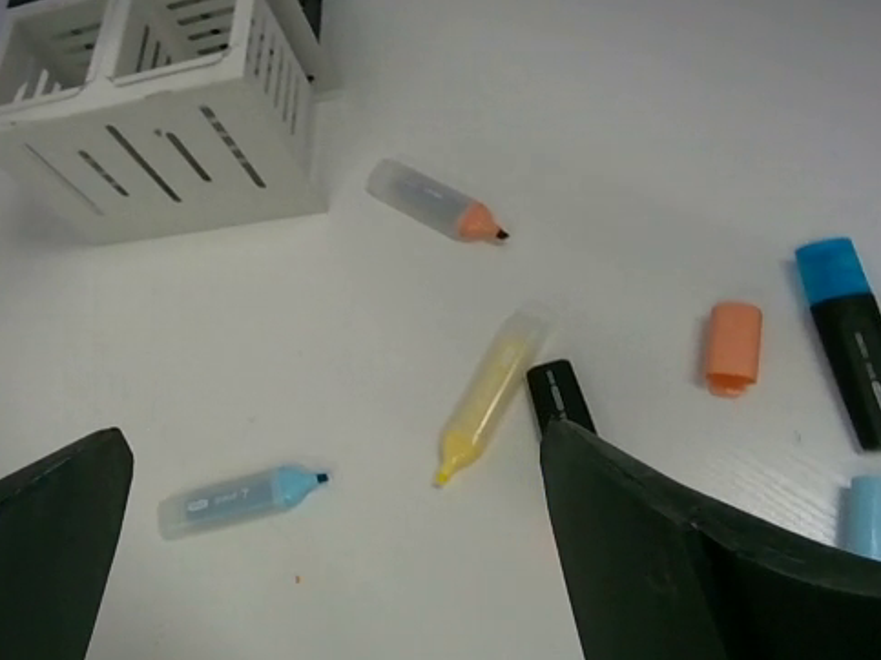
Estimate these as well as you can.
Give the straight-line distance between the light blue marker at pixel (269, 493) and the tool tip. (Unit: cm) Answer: 25.8 centimeters, roughly.
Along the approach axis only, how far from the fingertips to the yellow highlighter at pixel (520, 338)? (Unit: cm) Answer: 17.3 centimeters forward.
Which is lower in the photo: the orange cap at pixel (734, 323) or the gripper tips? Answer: The gripper tips are lower in the photo.
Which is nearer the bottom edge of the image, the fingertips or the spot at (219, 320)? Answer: The fingertips are closer to the bottom edge than the spot at (219, 320).
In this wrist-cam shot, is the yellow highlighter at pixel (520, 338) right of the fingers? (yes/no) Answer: yes
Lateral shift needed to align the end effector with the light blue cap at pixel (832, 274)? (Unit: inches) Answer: Looks like 9.2 inches right.
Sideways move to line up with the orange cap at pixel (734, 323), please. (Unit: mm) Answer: Roughly 188 millimeters right for the orange cap at pixel (734, 323).
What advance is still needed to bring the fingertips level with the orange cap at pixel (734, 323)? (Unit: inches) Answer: 5.9 inches along the approach axis.
